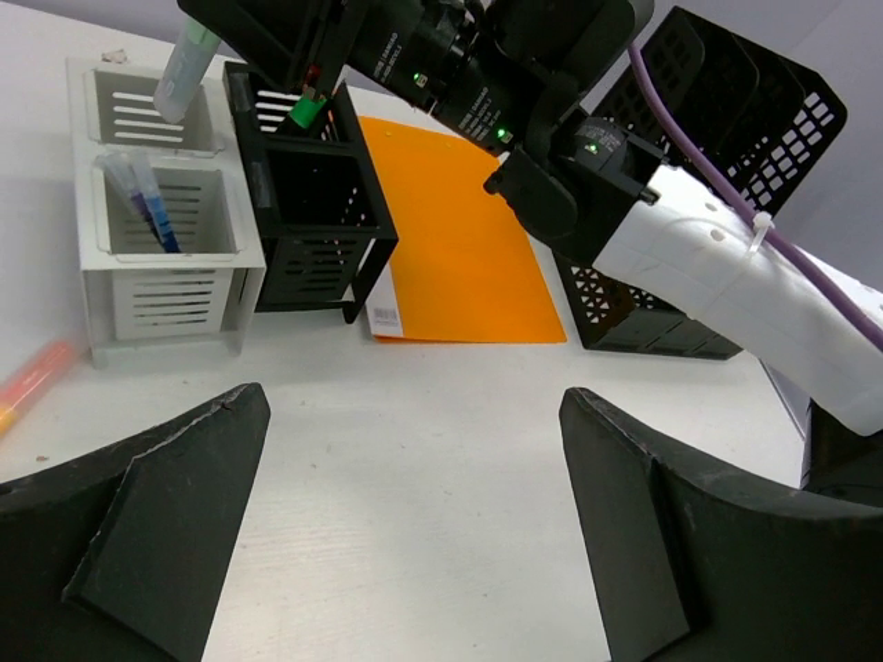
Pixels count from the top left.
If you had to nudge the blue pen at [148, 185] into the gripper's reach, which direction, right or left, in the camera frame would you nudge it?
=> Right.
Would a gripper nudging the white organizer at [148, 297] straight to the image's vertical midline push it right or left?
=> Right.
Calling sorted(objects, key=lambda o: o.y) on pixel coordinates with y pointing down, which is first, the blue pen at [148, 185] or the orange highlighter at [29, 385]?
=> The blue pen.
